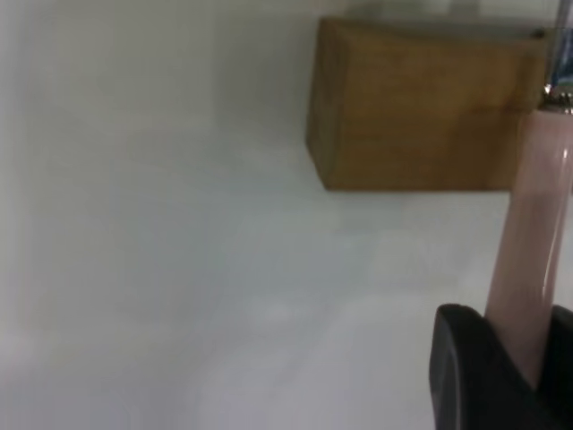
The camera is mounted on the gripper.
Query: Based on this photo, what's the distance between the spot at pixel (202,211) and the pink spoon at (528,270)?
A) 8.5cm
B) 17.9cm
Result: A)
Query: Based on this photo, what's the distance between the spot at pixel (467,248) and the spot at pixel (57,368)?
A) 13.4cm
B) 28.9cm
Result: A)
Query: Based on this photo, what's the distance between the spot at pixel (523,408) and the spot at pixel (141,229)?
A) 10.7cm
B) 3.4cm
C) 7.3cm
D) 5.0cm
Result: A)
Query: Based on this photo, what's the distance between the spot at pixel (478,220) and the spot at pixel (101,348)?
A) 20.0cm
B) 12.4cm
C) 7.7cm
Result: B)
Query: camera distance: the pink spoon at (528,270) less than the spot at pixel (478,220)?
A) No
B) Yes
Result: B)
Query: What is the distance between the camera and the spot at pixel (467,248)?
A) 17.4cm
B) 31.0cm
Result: A)
